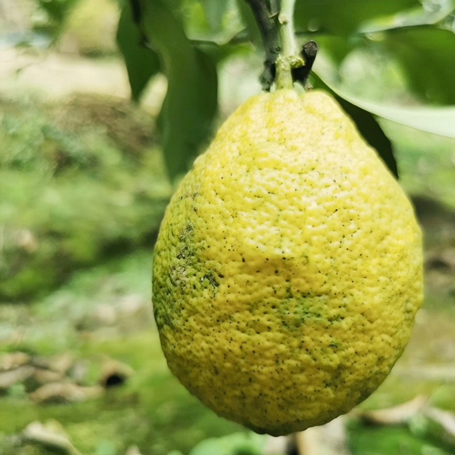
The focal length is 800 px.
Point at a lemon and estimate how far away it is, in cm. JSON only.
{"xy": [286, 266], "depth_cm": 21.3}
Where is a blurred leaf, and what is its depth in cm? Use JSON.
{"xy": [367, 128], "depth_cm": 28.1}
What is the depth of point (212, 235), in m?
0.22
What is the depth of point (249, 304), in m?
0.21
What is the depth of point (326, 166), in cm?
22.0
